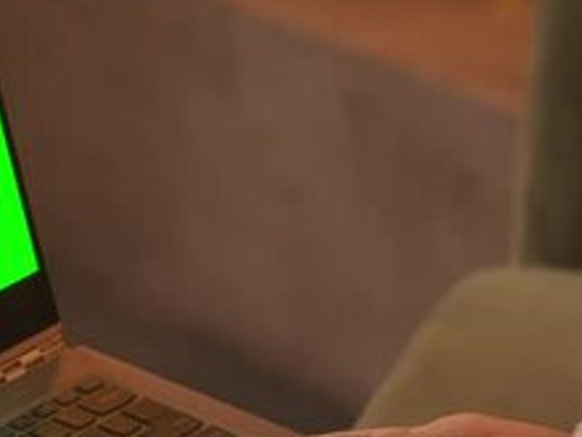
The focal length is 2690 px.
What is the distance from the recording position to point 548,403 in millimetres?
1760

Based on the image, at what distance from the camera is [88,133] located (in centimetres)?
265

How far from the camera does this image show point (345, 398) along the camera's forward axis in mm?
2507

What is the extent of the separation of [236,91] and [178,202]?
153mm

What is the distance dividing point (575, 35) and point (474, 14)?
567mm

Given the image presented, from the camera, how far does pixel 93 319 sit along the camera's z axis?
2.62 metres

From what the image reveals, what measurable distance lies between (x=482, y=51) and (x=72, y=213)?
51 cm

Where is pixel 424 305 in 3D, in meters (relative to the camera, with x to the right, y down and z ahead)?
(0.12, 0.08, 2.42)

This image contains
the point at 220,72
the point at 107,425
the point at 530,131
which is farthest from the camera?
the point at 220,72

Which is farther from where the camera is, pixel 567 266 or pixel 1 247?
pixel 567 266

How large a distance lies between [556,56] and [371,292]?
22.4 inches

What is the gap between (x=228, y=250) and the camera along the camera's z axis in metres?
2.56

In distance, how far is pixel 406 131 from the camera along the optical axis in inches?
93.6

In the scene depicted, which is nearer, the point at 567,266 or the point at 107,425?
the point at 107,425

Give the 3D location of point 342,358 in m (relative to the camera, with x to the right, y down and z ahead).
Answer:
(0.05, 0.13, 2.50)

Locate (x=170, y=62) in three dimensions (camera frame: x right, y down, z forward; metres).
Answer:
(-0.11, -0.15, 2.54)

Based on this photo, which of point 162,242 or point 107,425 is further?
point 162,242

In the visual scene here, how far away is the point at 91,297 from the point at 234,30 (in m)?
0.34

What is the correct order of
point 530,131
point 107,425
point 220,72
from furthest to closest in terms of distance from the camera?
point 220,72 > point 530,131 > point 107,425

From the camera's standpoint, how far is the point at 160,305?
264cm

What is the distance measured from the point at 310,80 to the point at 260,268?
0.69 feet

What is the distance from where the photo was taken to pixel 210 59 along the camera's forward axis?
98.7 inches

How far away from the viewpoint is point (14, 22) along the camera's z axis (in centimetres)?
266
